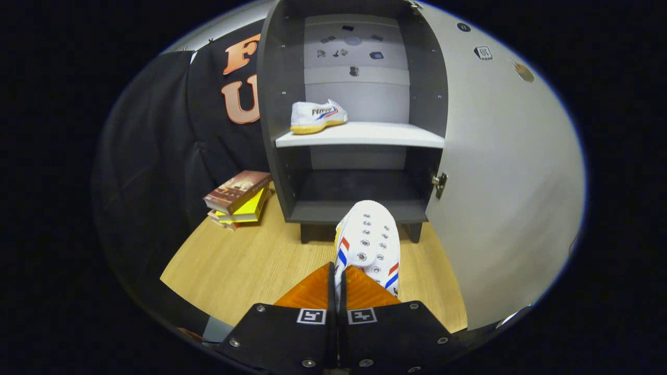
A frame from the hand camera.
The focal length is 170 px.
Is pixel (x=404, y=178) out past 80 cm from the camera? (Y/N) N
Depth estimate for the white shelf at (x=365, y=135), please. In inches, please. approx. 11.2 in
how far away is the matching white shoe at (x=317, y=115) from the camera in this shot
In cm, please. approx. 30.3 cm
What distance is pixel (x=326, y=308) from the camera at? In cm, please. approx. 7.5 cm
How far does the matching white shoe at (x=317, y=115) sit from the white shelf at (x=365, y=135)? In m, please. approx. 0.108 m
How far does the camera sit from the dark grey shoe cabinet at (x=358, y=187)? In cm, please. approx. 47.5 cm
